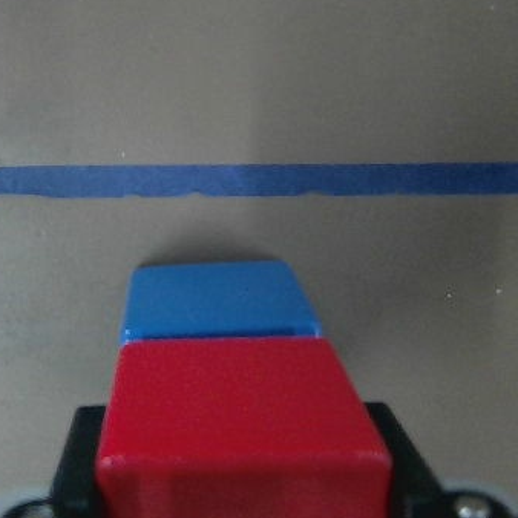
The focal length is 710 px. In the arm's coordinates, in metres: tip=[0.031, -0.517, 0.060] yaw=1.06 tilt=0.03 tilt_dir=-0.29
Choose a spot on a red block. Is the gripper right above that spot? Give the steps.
Red block: at (241, 445)
Going straight down, the gripper lands at: (230, 442)
Error right in the picture: about -0.001 m
Error up in the picture: about 0.018 m
Picture right, in the arm's axes = (cos(yaw), sin(yaw)) = (cos(1.06), sin(1.06)) = (0.489, 0.872)
Picture up, in the arm's axes = (-sin(yaw), cos(yaw)) = (-0.872, 0.489)
Move = error right * picture right + error up * picture up = -0.001 * (0.489, 0.872) + 0.018 * (-0.872, 0.489) = (-0.016, 0.008) m
Goal = tip + move = (0.031, -0.517) + (-0.016, 0.008) = (0.015, -0.509) m
Length of the move = sqrt((-0.016)^2 + 0.008^2) = 0.018 m
Lined up (within 0.02 m)? 0.018 < 0.02, so yes
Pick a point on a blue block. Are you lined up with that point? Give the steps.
Blue block: at (216, 299)
Going straight down, the gripper lands at: (230, 442)
Error right in the picture: about -0.001 m
Error up in the picture: about 0.022 m
Picture right, in the arm's axes = (cos(yaw), sin(yaw)) = (cos(1.06), sin(1.06)) = (0.489, 0.872)
Picture up, in the arm's axes = (-sin(yaw), cos(yaw)) = (-0.872, 0.489)
Move = error right * picture right + error up * picture up = -0.001 * (0.489, 0.872) + 0.022 * (-0.872, 0.489) = (-0.020, 0.010) m
Goal = tip + move = (0.031, -0.517) + (-0.020, 0.010) = (0.011, -0.507) m
Length of the move = sqrt((-0.020)^2 + 0.010^2) = 0.022 m
Lined up (within 0.02 m)? 0.022 >= 0.02, so no
